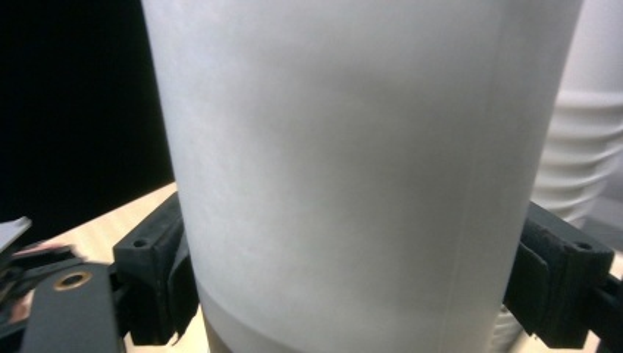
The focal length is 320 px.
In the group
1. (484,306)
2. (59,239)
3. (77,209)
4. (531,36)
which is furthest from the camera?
(77,209)

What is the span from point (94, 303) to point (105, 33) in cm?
89.7

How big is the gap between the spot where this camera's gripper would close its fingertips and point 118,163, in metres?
0.889

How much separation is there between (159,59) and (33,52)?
87.1 centimetres

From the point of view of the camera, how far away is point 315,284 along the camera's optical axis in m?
0.052

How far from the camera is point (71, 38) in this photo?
70.5cm

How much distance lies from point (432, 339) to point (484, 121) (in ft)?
0.134

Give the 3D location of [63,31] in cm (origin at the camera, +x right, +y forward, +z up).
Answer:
(-54.1, 69.4, 31.7)

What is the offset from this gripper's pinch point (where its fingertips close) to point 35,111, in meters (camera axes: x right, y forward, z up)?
(-0.613, 0.584, 0.150)

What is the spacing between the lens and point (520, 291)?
0.073 metres

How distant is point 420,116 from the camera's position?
40 mm

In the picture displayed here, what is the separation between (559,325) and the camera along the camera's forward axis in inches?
2.64

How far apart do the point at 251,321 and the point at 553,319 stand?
6.3cm

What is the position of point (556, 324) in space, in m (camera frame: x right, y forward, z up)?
(0.052, 0.067, -0.031)

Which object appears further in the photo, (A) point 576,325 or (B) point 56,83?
(B) point 56,83

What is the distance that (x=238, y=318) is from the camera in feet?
0.202

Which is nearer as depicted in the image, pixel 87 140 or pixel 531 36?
pixel 531 36

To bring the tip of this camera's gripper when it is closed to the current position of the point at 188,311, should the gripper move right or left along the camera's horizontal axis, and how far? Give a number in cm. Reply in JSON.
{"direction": "left", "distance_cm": 3.7}

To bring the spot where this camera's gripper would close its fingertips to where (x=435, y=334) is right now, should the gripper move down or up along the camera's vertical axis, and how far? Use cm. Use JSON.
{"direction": "down", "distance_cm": 2.2}

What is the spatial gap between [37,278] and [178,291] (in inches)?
13.49

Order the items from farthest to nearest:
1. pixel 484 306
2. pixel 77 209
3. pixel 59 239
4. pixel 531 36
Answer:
pixel 77 209 > pixel 59 239 > pixel 484 306 > pixel 531 36

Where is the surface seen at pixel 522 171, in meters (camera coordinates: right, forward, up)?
(0.033, 0.050, 0.001)

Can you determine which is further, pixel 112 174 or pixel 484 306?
pixel 112 174

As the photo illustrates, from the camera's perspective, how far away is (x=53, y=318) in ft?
0.169

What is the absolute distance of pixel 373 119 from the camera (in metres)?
0.040

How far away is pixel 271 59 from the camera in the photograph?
0.039 m
